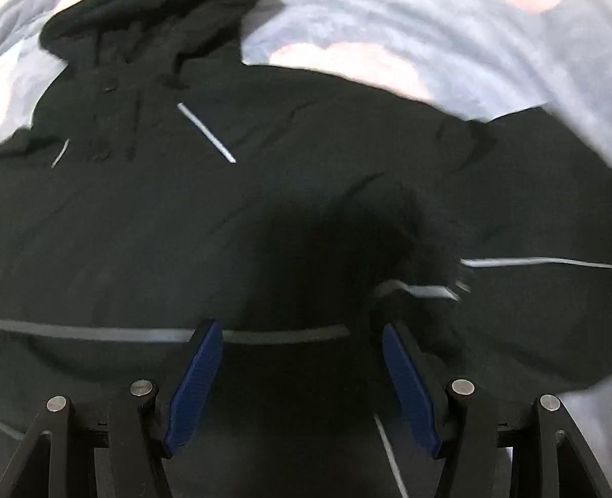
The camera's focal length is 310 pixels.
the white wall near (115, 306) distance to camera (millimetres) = Can't see any white wall.
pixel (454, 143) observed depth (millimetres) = 216
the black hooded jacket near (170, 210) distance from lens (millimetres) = 194
